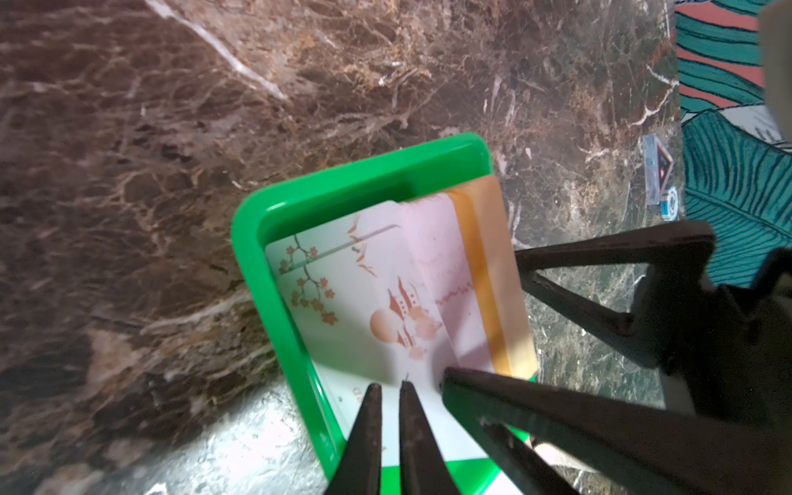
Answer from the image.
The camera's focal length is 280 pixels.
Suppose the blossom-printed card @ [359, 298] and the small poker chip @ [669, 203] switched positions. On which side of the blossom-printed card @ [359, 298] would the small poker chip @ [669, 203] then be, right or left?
left

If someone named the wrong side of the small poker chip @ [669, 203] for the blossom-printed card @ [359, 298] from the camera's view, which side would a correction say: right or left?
left

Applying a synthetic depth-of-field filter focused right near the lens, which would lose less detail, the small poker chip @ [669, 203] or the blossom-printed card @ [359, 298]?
the blossom-printed card

